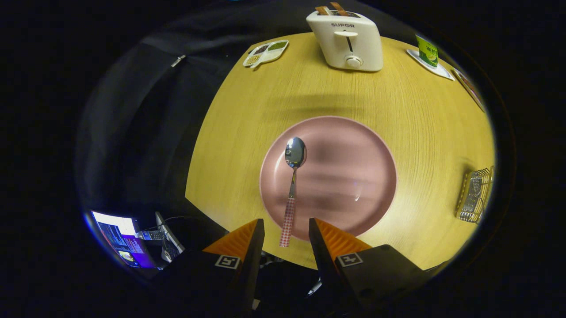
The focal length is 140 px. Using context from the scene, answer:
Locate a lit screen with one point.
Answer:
[122, 238]

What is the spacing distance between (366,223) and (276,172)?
177mm

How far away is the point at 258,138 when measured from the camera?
30.4cm

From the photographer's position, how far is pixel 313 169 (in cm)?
23.6

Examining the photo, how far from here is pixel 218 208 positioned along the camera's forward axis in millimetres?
330

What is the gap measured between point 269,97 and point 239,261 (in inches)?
14.03

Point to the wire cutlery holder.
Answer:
[475,194]

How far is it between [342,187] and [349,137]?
9.2 centimetres

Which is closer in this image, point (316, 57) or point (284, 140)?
point (284, 140)

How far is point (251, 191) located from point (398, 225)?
0.934 ft

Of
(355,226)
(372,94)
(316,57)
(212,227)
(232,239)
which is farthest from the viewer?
(212,227)

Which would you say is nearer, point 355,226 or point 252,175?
point 355,226

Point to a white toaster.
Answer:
(347, 42)

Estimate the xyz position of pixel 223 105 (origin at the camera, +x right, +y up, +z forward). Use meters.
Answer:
(-0.199, 0.217, 0.394)

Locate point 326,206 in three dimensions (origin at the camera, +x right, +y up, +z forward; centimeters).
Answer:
(6.3, -7.7, 21.6)

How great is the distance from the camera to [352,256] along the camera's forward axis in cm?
6.4

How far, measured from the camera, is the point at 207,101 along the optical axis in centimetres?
66.3

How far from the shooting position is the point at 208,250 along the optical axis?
0.07m

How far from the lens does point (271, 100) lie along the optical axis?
30.9 centimetres

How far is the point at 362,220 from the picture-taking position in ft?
0.59

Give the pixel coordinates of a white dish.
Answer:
[440, 71]

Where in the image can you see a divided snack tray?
(266, 52)

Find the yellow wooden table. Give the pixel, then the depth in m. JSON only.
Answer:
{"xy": [247, 132], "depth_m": 0.322}
